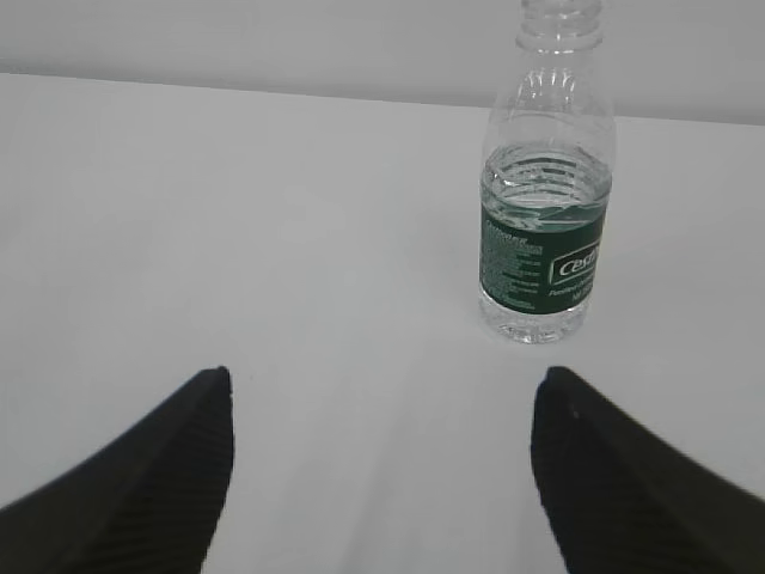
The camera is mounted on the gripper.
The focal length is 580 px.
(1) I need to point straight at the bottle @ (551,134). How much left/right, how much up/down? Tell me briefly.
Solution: Move 7.5 cm right and 2.1 cm up to align with the bottle @ (551,134).
